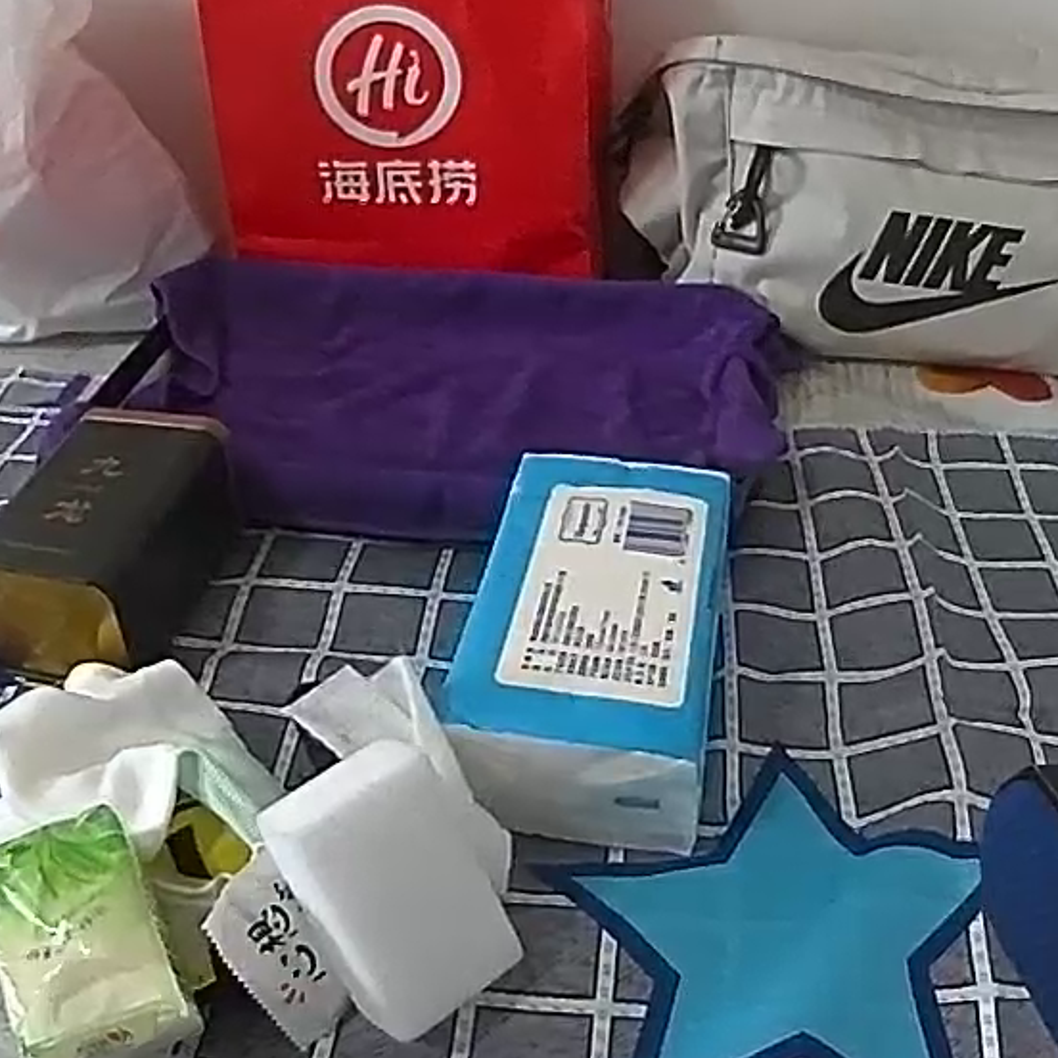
Looking at the white sponge block @ (380, 867) and the blue tissue pack @ (581, 677), the one that is larger in real life is the blue tissue pack.
The displacement taking the blue tissue pack @ (581, 677) to the white sponge block @ (380, 867), expressed in the camera's left/right, up/down and forward/back, is 2.4 inches left, 1.6 inches down and 2.9 inches back.
Carrying the purple towel @ (380, 399) to the blue star @ (784, 945) means a horizontal move to the right in the frame.
Compared with the purple towel @ (380, 399), the white sponge block @ (380, 867) is, in distance from the camera, closer.
